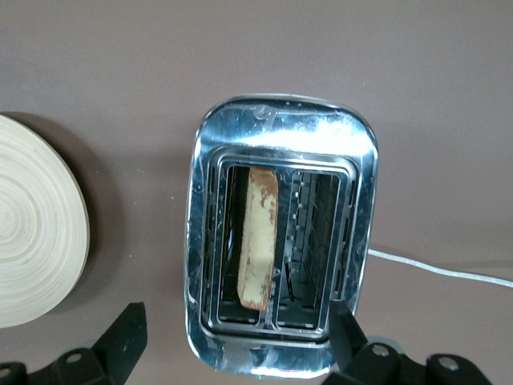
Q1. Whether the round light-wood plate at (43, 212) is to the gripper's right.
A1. No

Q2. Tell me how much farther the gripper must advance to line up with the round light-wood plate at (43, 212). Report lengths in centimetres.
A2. 26.5

